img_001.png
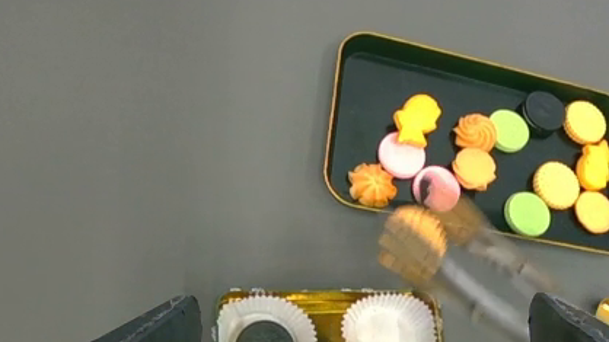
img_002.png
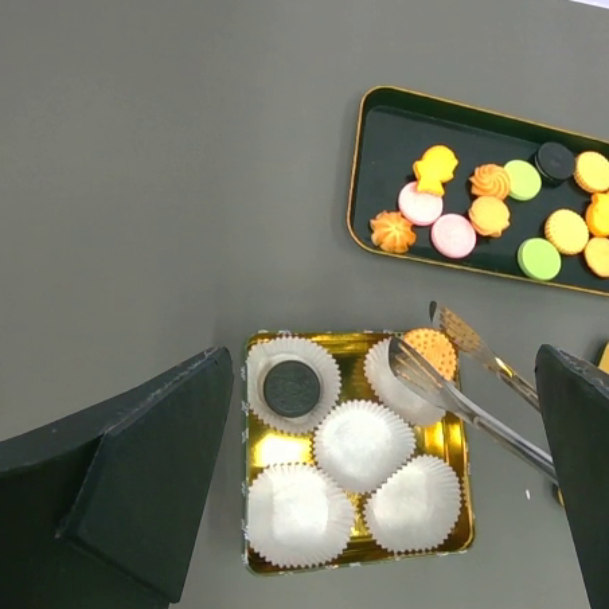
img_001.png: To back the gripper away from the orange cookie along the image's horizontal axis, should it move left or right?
left
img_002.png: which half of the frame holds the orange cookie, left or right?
right
